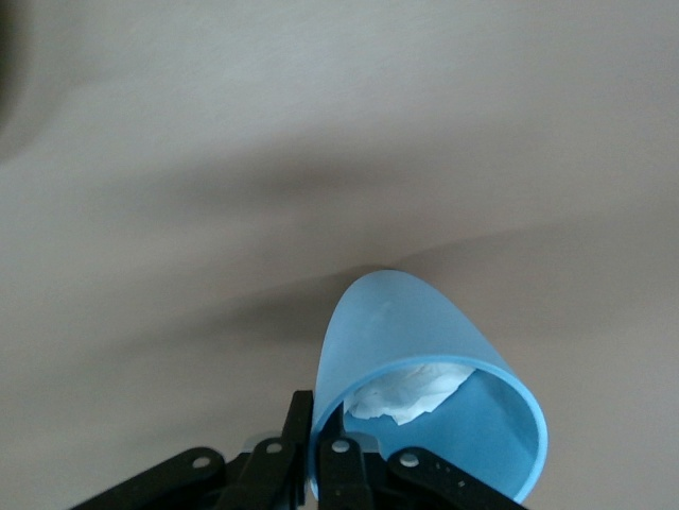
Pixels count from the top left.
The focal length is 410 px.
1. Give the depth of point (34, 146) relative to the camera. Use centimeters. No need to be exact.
20
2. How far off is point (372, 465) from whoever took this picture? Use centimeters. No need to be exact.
12
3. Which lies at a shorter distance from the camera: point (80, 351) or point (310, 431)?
point (310, 431)
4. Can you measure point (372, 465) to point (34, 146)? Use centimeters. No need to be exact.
21
